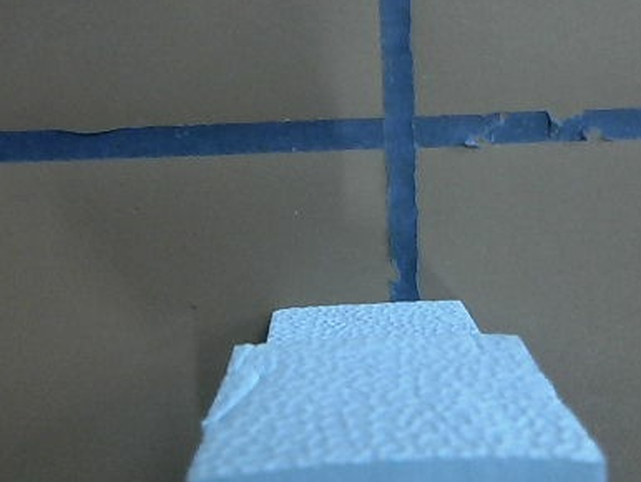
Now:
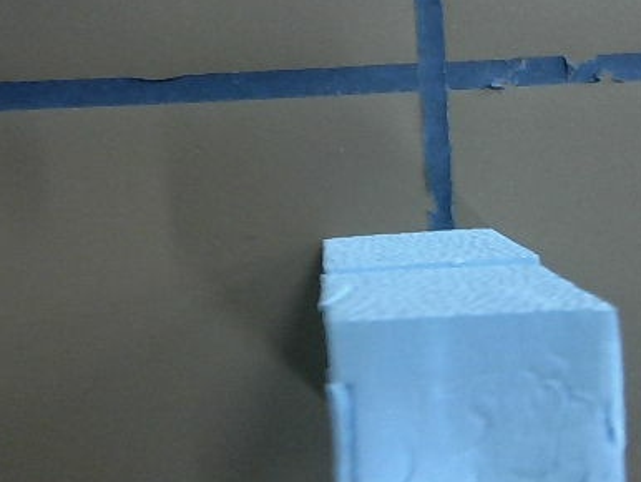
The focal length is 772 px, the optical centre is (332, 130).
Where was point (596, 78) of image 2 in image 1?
[583, 137]
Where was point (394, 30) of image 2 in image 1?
[358, 80]
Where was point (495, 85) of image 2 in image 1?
[470, 143]
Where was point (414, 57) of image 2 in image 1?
[379, 111]
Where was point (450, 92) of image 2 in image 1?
[419, 150]
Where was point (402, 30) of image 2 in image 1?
[367, 80]
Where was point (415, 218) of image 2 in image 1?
[376, 288]
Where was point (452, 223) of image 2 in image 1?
[416, 293]
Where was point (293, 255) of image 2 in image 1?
[237, 327]
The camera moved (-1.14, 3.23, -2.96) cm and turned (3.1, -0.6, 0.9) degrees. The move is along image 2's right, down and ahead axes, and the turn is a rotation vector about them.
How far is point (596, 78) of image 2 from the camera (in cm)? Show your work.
Match in image 1: (583, 137)
Lens distortion: small
With the camera's turn undone = (583, 137) rotated by (-3.1, 0.6, -0.9) degrees = (593, 175)
Disparity in y = 175 − 78 = 97 px
Pixels from centre = 175 − 130 = 45 px
Depth = (focal length × move down − pixels from centre × move ahead) / disparity = (772 × 3.23 − 45 × (-2.96)) / 97 = (2493.56 − (-133.2)) / 97 = 2626.76 / 97 = 27.1 cm
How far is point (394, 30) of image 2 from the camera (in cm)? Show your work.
Match in image 1: (358, 80)
Lens distortion: small
With the camera's turn undone = (358, 80) rotated by (-3.1, 0.6, -0.9) degrees = (366, 121)
Disparity in y = 121 − 30 = 91 px
Pixels from centre = 121 − 130 = -9 px
Depth = (focal length × move down − pixels from centre × move ahead) / disparity = (772 × 3.23 − (-9) × (-2.96)) / 91 = (2493.56 − 26.64) / 91 = 2466.92 / 91 = 27.1 cm
